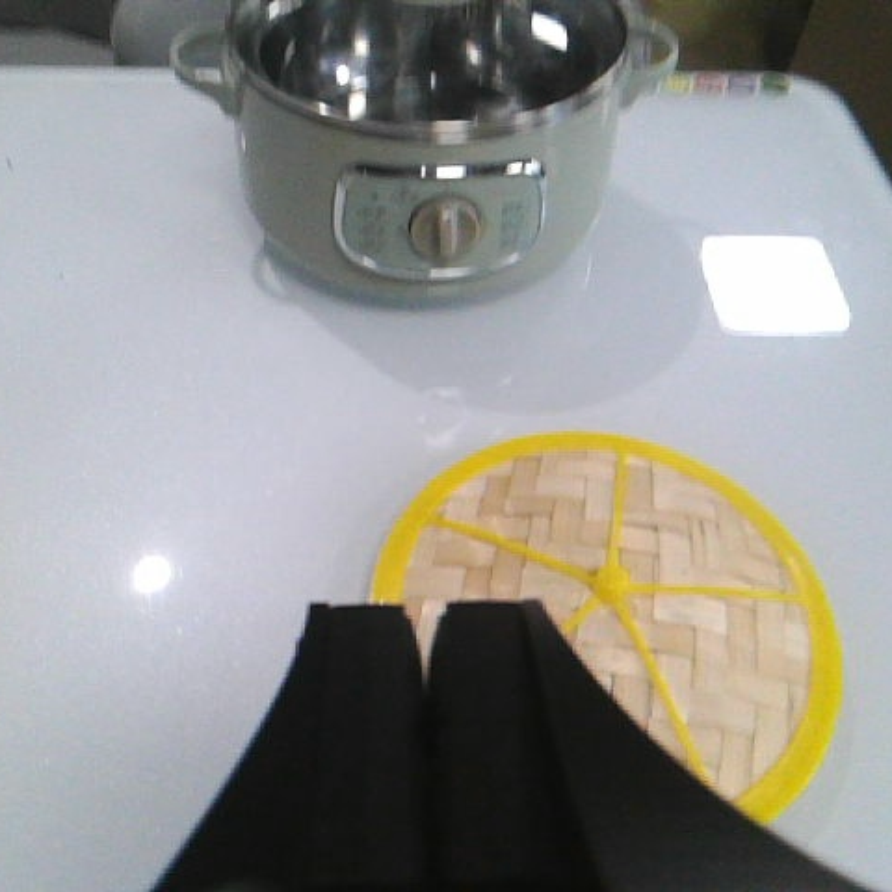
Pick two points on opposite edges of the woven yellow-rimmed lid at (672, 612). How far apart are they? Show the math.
True size ≈ 21.7 cm
Edges: (425, 488), (838, 696)
Size in the image = √((838 - 425)² + (696 - 488)²) = 462 px
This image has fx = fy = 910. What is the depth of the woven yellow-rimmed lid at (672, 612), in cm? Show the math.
Distance from the camera = focal length · true size / size in the image = 910 · 21.7 / 462 = 42.7 cm
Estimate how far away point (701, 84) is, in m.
0.772
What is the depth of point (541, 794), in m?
0.083
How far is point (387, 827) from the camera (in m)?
0.076
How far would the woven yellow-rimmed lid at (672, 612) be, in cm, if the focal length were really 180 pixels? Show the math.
Distance from the camera = focal length · true size / size in the image = 180 · 21.7 / 462 = 8.5 cm
